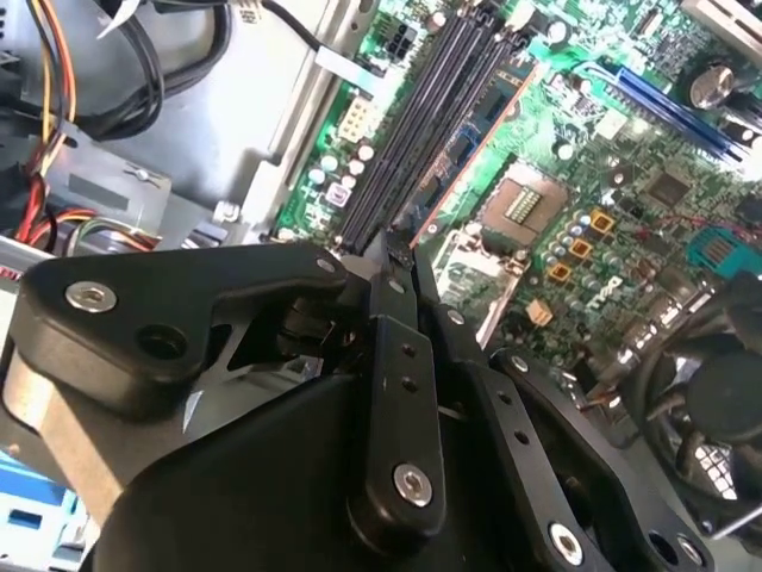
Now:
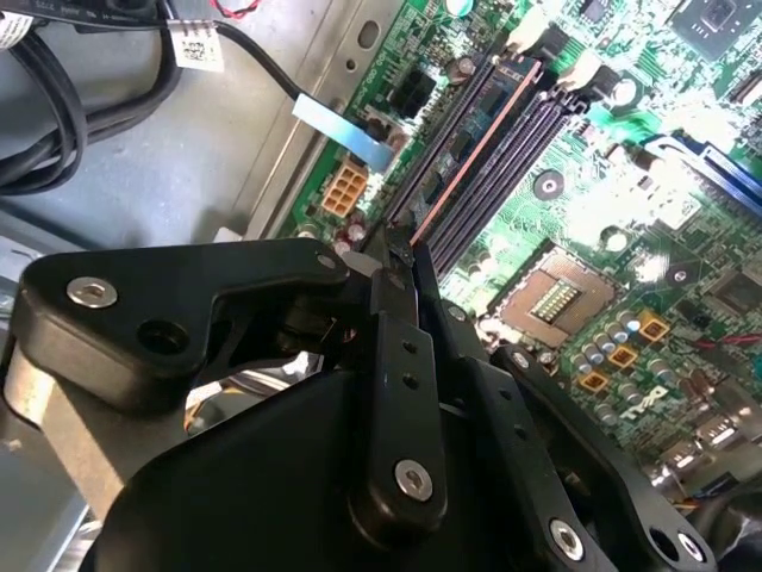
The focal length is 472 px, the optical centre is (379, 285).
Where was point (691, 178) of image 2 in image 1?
[615, 96]
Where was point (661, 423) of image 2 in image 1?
[620, 311]
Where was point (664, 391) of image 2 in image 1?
[620, 281]
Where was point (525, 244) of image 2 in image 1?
[495, 159]
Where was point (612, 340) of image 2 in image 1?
[570, 234]
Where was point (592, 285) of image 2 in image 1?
[550, 189]
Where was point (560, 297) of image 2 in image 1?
[527, 201]
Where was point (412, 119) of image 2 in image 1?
[402, 63]
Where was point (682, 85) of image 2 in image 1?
[600, 23]
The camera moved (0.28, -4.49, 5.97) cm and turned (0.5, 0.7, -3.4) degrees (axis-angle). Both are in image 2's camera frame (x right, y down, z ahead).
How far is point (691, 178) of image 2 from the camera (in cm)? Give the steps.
In image 1: (615, 96)
Lens distortion: small
With the camera's turn undone = (615, 96) rotated by (-0.5, -0.7, 3.4) degrees = (618, 116)
Parallax in x = 618 - 691 = -73 px
Pixels from centre = 618 - 379 = 239 px
Depth = (focal length * move right - pixels from centre * move ahead) / parallax = (472 * 0.28 - 239 * 5.97) / (-73) = (132.16 - 1426.83) / (-73) = -1294.67 / (-73) = 17.7 cm
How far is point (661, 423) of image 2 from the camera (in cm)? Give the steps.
In image 1: (620, 311)
Lens distortion: small
With the camera's turn undone = (620, 311) rotated by (-0.5, -0.7, 3.4) degrees = (611, 329)
Parallax in y = 329 - 423 = -94 px
Pixels from centre = 329 - 285 = 44 px
Depth = (focal length * move down - pixels from centre * move ahead) / parallax = (472 * (-4.49) - 44 * 5.97) / (-94) = (-2119.28 - 262.68) / (-94) = -2381.96 / (-94) = 25.3 cm
